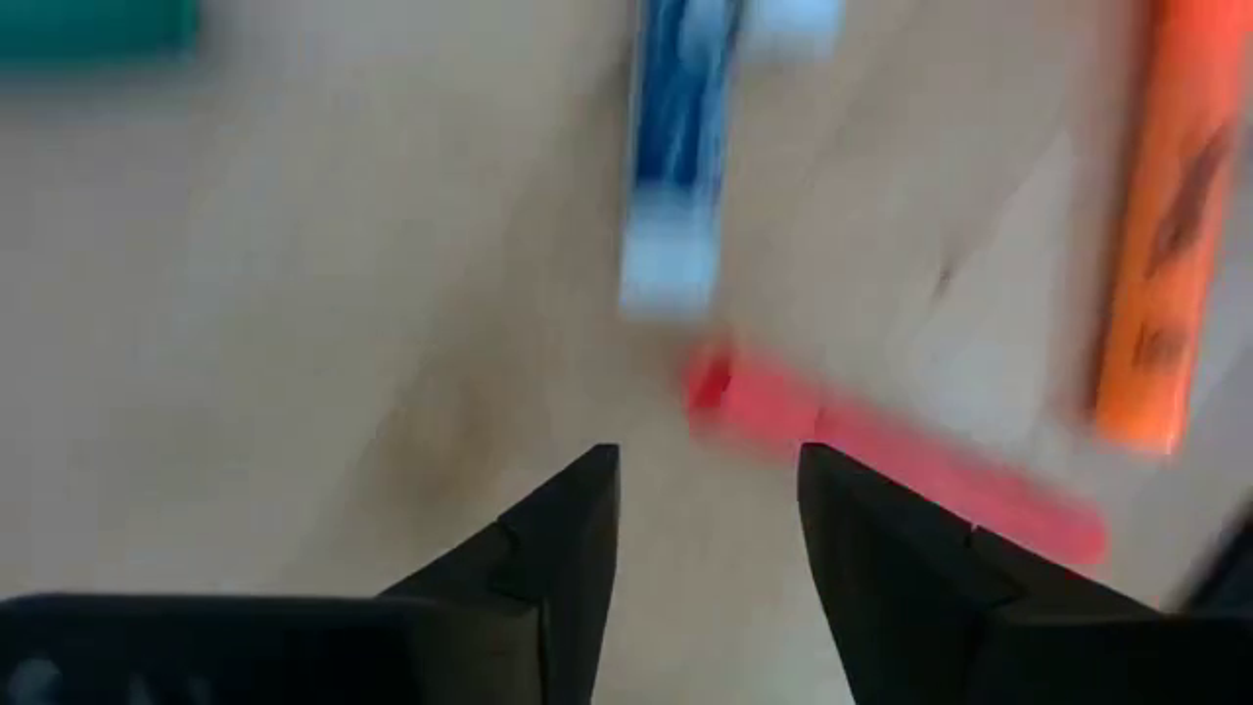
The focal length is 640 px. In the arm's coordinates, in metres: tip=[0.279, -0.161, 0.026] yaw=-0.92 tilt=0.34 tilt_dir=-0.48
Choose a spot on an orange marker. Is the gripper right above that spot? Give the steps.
Orange marker: pixel (1181, 179)
Spot straight below the gripper: (639, 421)
Offset right in the picture ≈ 0.134 m
Offset up in the picture ≈ 0.052 m
Picture right, in the arm's axes = (cos(yaw), sin(yaw)) = (cos(-0.92), sin(-0.92)) = (0.606, -0.796)
Picture up, in the arm's axes = (-sin(yaw), cos(yaw)) = (0.796, 0.606)
Move = offset right × picture right + offset up × picture up = 0.134 × (0.606, -0.796) + 0.052 × (0.796, 0.606) = (0.123, -0.075) m
Target = tip + move = (0.279, -0.161) + (0.123, -0.075) = (0.402, -0.236) m
Distance to move = √(0.123² + (-0.075)²) = 0.144 m
Lined up (within 0.02 m)? 0.144 ≥ 0.02, so no
